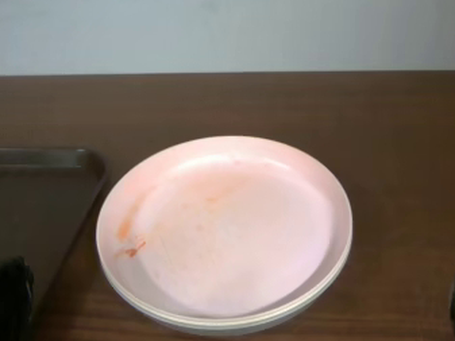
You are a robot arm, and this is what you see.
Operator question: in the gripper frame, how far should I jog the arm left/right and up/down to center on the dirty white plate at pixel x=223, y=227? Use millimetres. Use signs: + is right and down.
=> [-14, 147]
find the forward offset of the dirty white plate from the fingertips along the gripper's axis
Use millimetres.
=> 203
